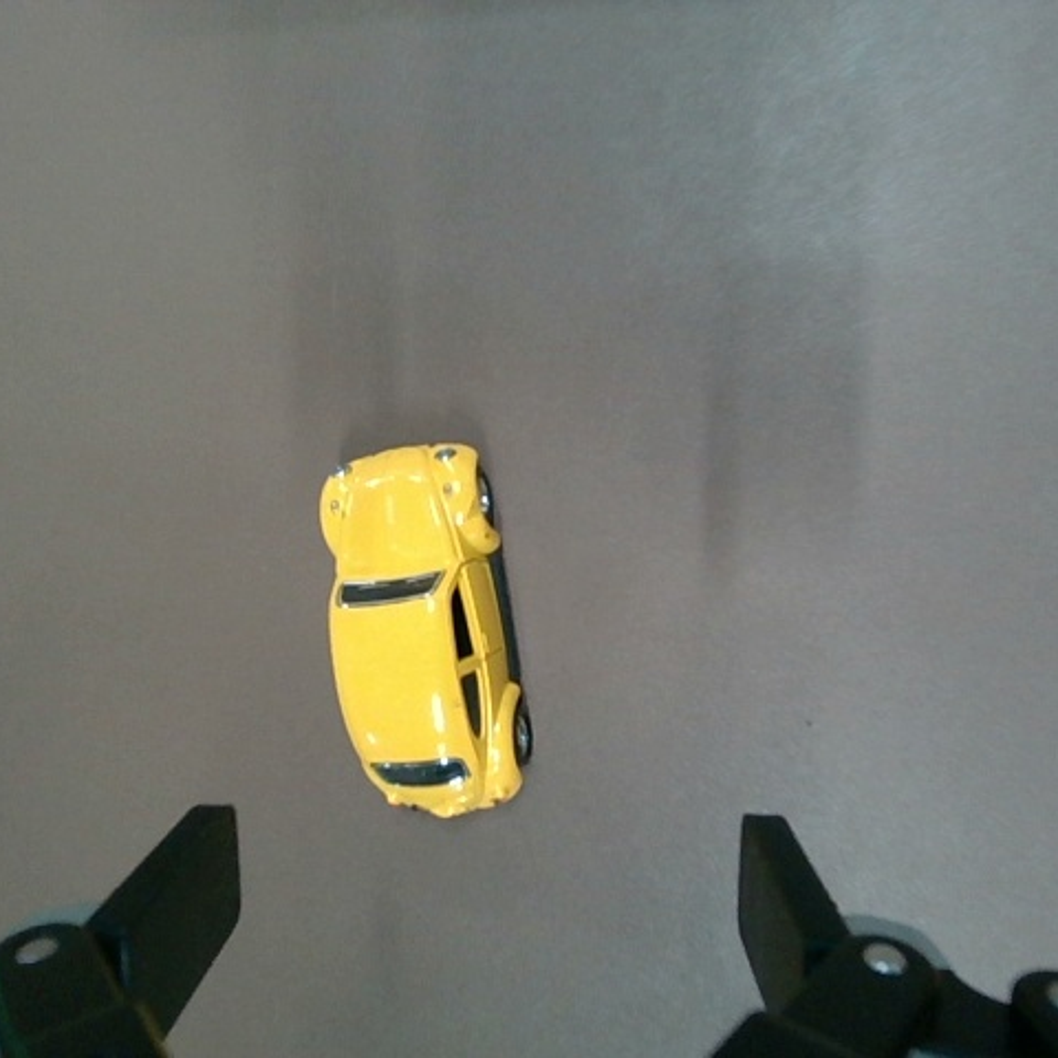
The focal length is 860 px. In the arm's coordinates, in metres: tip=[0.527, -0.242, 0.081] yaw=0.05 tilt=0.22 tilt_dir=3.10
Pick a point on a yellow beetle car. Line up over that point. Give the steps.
Yellow beetle car: pixel (417, 631)
Going straight down, the gripper lands at: (576, 726)
Gap right in the picture ≈ -0.034 m
Gap up in the picture ≈ 0.034 m
Picture right, in the arm's axes = (cos(yaw), sin(yaw)) = (cos(0.05), sin(0.05)) = (0.999, 0.050)
Picture up, in the arm's axes = (-sin(yaw), cos(yaw)) = (-0.050, 0.999)
Move = gap right × picture right + gap up × picture up = -0.034 × (0.999, 0.050) + 0.034 × (-0.050, 0.999) = (-0.036, 0.032) m
New position = tip + move = (0.527, -0.242) + (-0.036, 0.032) = (0.491, -0.210) m
Length of the move = √((-0.036)² + 0.032²) = 0.048 m
Lined up already (within 0.02 m)? 0.048 ≥ 0.02, so no
